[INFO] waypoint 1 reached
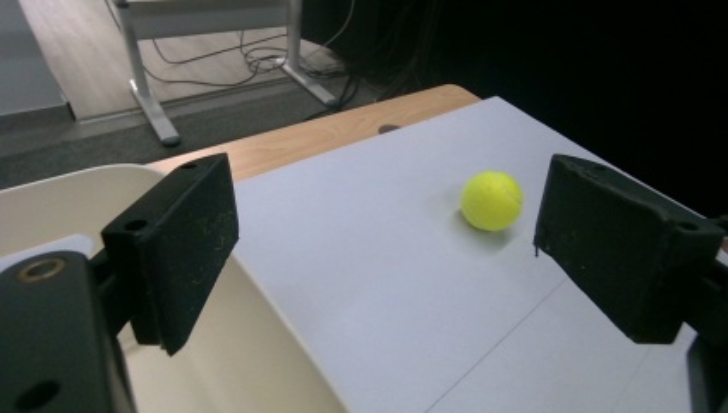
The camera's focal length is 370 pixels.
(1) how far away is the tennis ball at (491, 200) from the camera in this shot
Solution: 15.4 inches
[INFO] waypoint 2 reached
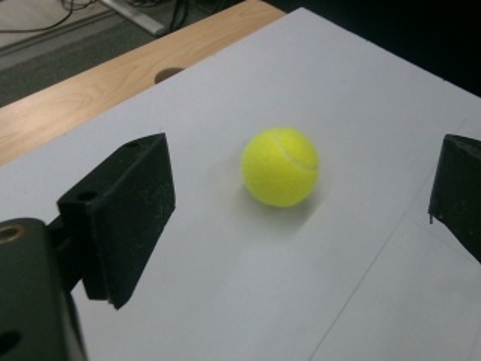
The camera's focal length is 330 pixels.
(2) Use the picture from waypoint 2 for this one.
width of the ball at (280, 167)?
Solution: 2.5 inches
